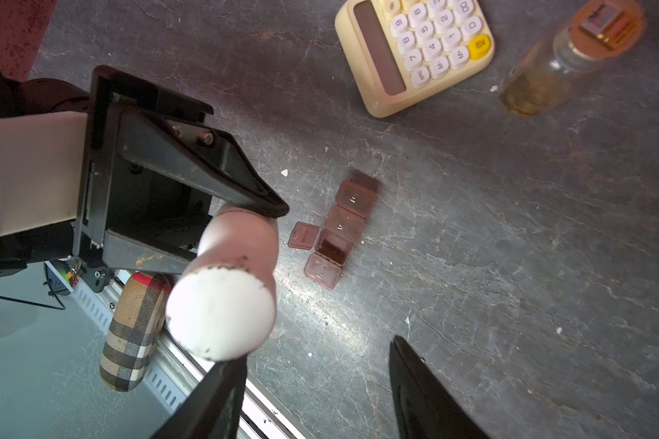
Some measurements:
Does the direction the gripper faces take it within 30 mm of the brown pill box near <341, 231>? No.
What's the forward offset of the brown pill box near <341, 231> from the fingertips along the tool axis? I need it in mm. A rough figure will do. 175 mm.
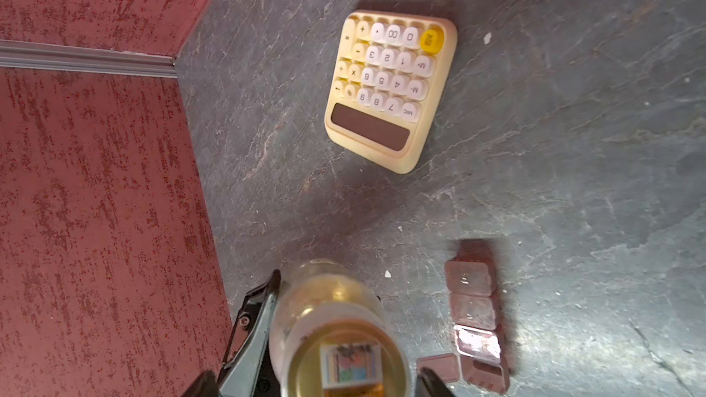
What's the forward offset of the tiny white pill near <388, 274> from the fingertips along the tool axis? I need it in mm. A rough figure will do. 241 mm.
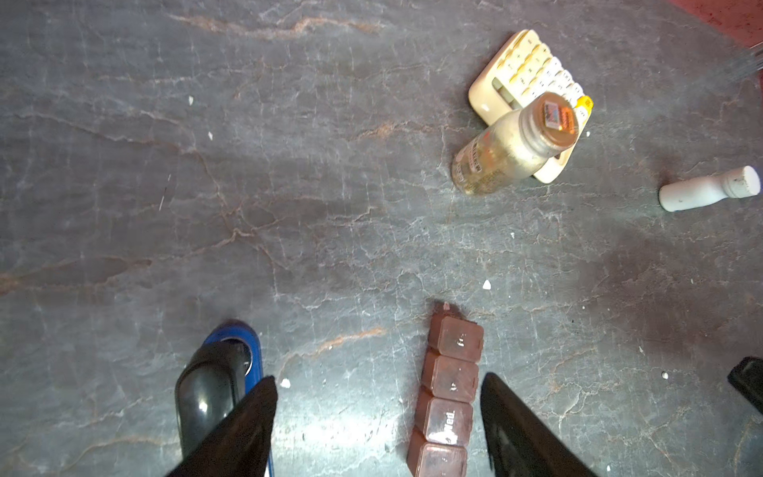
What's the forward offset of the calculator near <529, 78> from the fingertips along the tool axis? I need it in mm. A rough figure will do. 262 mm.
